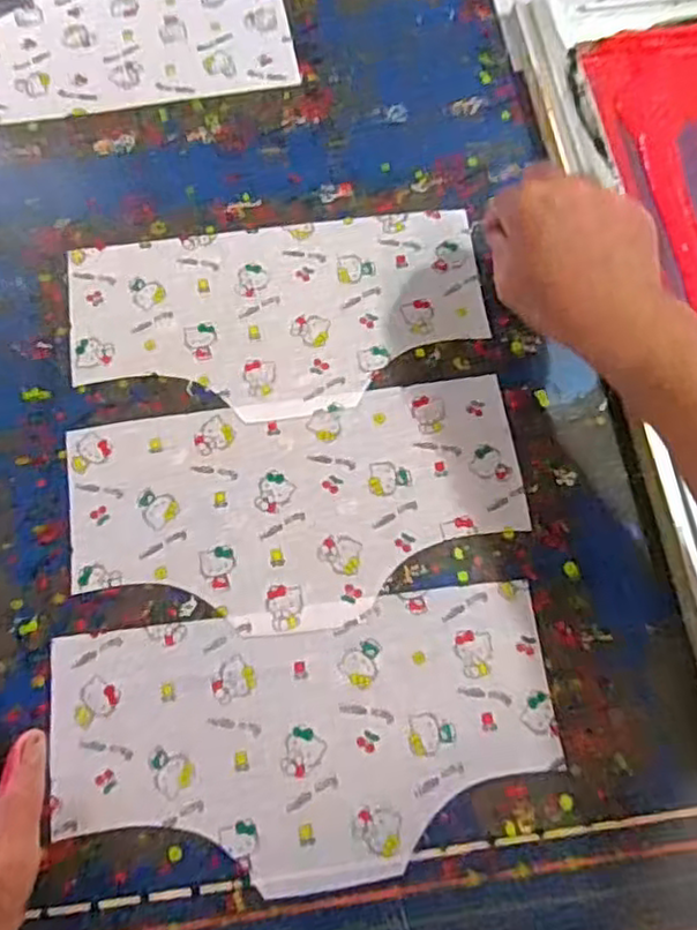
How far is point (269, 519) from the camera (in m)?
0.508
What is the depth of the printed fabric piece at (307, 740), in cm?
46.2
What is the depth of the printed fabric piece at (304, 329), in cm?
56.3
